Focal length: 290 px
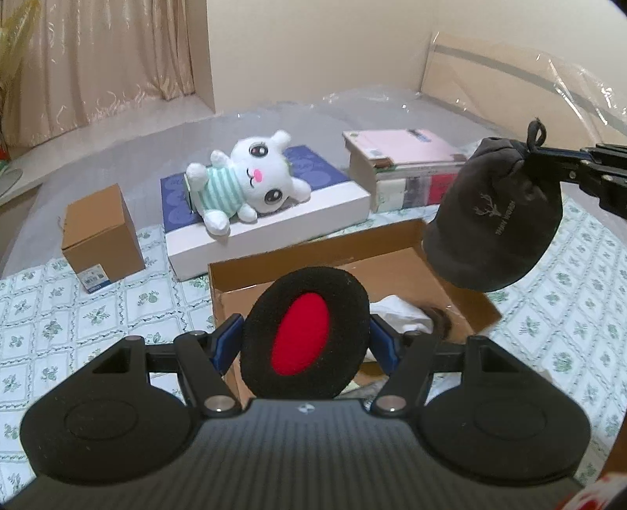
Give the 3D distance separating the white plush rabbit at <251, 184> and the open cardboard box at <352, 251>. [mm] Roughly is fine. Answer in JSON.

{"result_mm": 181}

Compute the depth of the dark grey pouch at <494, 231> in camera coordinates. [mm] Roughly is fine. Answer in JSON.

{"result_mm": 190}

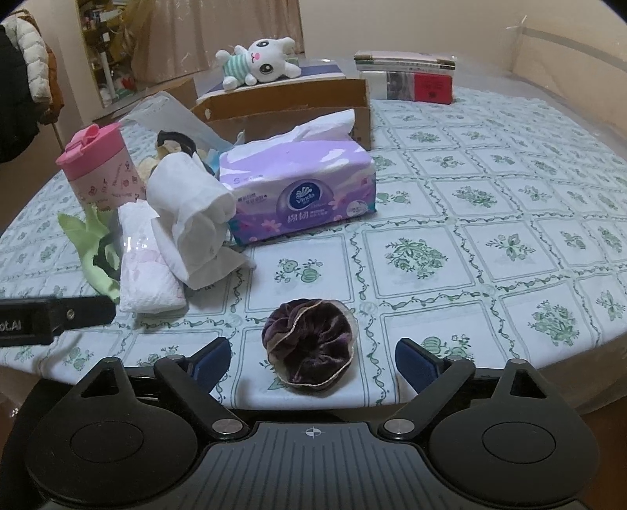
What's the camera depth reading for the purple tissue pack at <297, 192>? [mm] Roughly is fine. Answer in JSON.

{"result_mm": 239}

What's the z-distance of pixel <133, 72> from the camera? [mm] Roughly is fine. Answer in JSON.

{"result_mm": 1614}

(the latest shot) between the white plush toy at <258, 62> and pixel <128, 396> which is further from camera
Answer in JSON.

{"result": "white plush toy at <258, 62>"}

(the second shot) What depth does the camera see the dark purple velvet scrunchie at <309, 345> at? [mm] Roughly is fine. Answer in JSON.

{"result_mm": 170}

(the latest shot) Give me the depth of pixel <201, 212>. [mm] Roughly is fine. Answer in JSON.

{"result_mm": 178}

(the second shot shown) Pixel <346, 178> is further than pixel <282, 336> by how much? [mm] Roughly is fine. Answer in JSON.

{"result_mm": 91}

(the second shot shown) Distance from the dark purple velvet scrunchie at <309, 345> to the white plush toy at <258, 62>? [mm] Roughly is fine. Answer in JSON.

{"result_mm": 640}

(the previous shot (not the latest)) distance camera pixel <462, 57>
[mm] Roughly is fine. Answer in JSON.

{"result_mm": 1160}

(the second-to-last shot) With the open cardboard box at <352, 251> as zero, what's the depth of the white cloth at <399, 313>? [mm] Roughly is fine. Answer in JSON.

{"result_mm": -125}

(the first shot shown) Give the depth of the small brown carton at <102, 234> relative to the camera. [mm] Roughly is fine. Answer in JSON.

{"result_mm": 371}

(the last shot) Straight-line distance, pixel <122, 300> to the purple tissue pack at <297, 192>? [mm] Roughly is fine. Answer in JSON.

{"result_mm": 172}

